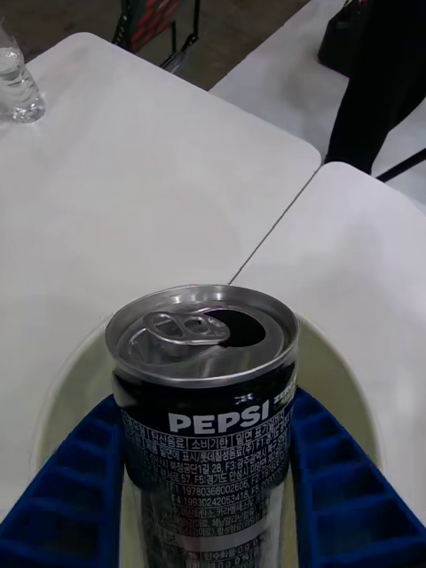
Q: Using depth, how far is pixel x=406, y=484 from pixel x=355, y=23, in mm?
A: Around 2067mm.
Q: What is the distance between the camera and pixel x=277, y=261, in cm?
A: Around 52cm.
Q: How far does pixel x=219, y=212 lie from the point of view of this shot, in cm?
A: Around 55cm.
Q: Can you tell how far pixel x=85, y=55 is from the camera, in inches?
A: Around 28in.
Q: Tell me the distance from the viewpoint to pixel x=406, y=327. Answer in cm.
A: Around 48cm.
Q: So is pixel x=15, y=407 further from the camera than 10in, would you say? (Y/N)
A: Y.
